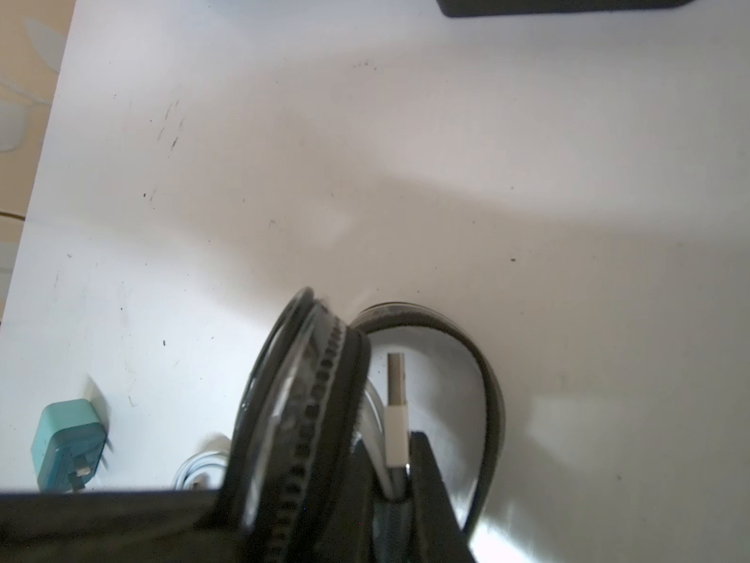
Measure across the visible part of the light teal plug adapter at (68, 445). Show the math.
Real size ≈ 5.1 cm
Edges: (31, 452), (105, 440)
Apparent size = √((105 − 31)² + (452 − 440)²) = 75 px
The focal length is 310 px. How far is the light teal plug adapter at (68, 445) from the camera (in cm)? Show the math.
Distance = focal length × real size / apparent size = 310 × 5.1 / 75 = 21.1 cm
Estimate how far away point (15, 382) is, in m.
0.34
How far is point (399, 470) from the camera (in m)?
0.10
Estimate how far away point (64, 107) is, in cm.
36.9
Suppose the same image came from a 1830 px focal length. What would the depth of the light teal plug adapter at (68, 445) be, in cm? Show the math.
Distance = focal length × real size / apparent size = 1830 × 5.1 / 75 = 124.4 cm
